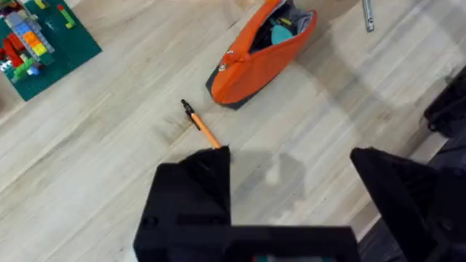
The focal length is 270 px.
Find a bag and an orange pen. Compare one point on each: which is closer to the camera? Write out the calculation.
Bag: pixel (260, 54), depth: about 40.8 cm
Orange pen: pixel (199, 124), depth: about 47.3 cm
Depths: 40.8 < 47.3
Closer: bag
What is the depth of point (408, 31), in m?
0.53
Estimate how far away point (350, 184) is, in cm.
48.4
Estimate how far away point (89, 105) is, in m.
0.47
